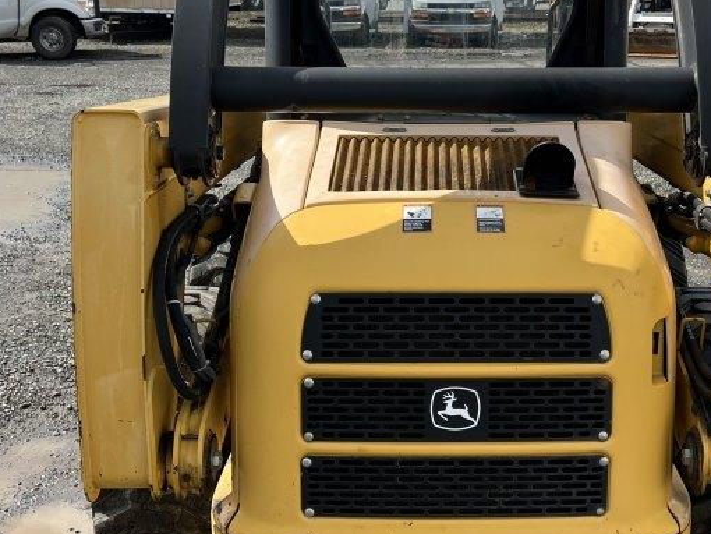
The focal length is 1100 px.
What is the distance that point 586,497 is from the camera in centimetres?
253

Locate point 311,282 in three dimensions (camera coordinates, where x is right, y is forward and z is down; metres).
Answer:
(-0.10, 2.45, 0.03)

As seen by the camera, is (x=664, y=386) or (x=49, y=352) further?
(x=49, y=352)

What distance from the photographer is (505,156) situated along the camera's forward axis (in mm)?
2886

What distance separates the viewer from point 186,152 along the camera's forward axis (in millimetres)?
2530

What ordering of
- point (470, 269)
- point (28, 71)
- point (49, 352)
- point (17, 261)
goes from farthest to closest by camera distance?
point (28, 71) → point (17, 261) → point (49, 352) → point (470, 269)

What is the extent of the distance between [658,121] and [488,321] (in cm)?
133

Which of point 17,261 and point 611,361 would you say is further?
point 17,261

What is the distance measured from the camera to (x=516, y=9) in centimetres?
360

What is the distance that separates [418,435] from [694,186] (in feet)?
3.99

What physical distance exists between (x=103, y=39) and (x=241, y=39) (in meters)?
23.7

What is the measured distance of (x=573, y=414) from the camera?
2.48 m

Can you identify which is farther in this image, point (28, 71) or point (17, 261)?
point (28, 71)

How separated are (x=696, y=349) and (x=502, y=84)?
89 cm

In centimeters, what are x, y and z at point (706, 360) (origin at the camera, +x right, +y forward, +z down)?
(94, 290, 25)

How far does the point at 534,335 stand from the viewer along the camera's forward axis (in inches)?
95.8

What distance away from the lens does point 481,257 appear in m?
2.42

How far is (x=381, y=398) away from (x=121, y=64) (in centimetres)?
1948

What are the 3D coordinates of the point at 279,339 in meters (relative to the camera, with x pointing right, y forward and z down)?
(-0.17, 2.48, 0.16)

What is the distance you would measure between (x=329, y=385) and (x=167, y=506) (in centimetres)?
80

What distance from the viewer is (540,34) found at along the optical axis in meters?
3.65

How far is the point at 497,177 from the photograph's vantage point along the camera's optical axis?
278cm

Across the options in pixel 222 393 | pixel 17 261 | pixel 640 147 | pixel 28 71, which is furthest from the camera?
pixel 28 71
